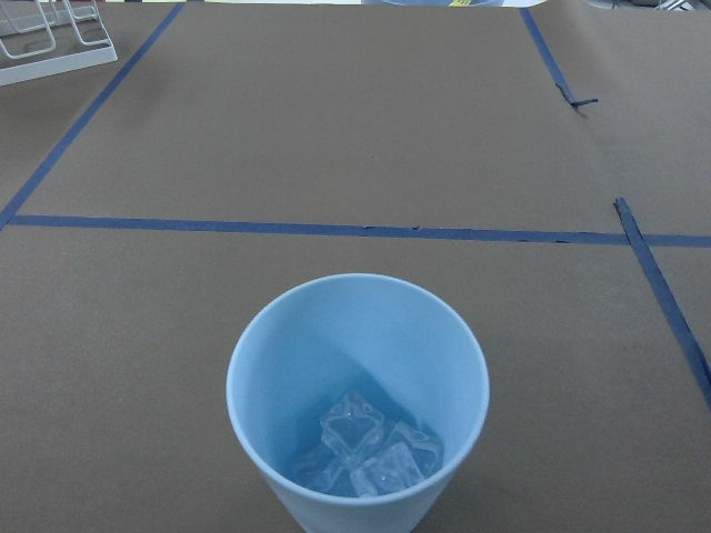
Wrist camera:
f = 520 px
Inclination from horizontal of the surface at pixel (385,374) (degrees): 77
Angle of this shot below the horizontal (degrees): 45
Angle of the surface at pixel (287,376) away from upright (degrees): 13
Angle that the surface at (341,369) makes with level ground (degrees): 75
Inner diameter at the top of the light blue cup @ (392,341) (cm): 7.3
